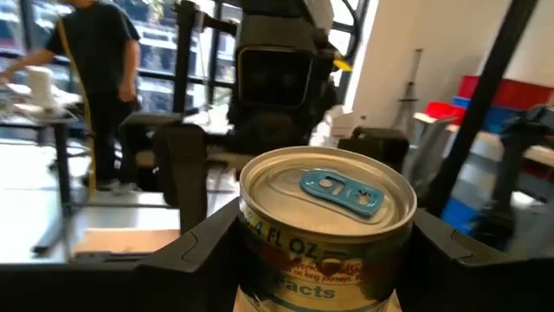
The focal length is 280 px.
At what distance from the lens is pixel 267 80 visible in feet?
0.580

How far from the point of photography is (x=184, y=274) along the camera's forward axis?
49 millimetres

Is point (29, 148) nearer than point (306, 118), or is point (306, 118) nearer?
point (306, 118)

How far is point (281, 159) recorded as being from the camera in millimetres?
99

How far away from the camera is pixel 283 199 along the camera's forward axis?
0.277 feet

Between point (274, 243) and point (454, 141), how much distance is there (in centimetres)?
63.4

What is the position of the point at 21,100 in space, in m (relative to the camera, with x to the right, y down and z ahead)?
(-1.463, -0.332, 1.569)

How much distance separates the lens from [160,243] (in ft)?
1.997

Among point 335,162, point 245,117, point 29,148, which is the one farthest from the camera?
point 29,148

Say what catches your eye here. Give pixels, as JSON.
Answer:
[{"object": "person", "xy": [95, 78]}]

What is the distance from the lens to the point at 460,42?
128.57 inches

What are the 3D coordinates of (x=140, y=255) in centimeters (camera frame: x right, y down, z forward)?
(-28.0, 19.4, 56.1)

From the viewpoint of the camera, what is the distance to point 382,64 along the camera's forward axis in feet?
10.756

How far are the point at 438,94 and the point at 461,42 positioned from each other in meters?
0.617

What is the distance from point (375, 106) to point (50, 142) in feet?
11.795

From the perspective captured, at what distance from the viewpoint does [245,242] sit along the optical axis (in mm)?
82

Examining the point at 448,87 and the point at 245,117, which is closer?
the point at 245,117

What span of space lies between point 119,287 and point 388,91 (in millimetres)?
3732
